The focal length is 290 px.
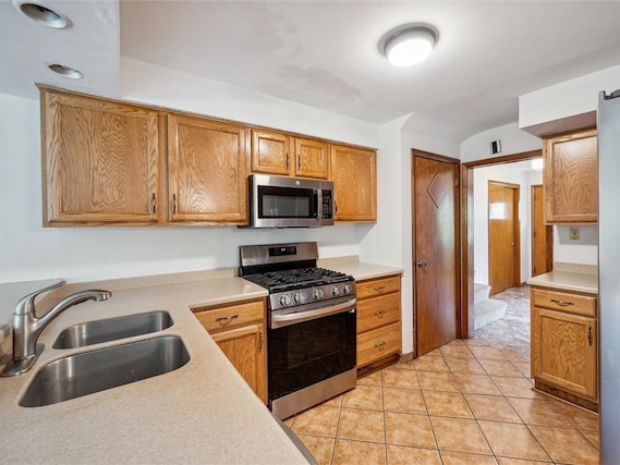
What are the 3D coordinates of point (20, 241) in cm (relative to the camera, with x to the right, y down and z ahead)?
(-170, 5, 180)

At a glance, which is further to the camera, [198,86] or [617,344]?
[198,86]

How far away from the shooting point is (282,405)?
1987mm

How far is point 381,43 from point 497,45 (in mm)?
662

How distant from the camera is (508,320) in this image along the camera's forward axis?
12.5 feet

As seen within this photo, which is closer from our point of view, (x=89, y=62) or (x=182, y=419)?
(x=182, y=419)

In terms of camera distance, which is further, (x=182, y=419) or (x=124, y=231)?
(x=124, y=231)

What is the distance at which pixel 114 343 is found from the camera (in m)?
1.11

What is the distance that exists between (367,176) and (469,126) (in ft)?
3.88

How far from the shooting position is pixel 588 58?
1708mm

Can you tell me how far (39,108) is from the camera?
67.2 inches

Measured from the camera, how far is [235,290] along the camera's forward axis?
1.96m

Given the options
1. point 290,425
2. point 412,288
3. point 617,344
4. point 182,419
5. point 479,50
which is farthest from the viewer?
point 412,288

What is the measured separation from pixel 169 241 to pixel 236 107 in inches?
43.5

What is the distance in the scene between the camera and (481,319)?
144 inches

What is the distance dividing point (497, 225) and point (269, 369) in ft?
15.7

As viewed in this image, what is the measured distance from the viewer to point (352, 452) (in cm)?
171

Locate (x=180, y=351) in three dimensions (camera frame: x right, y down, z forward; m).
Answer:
(-0.50, 0.47, 1.16)

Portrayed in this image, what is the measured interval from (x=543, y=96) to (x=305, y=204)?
1.98m

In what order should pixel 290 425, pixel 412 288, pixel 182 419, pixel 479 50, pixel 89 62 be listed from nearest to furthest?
pixel 182 419, pixel 89 62, pixel 479 50, pixel 290 425, pixel 412 288

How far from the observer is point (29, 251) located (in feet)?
5.99

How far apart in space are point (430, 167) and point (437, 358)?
1971 mm

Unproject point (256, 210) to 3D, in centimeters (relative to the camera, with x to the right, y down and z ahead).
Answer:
(-38, -16, 215)
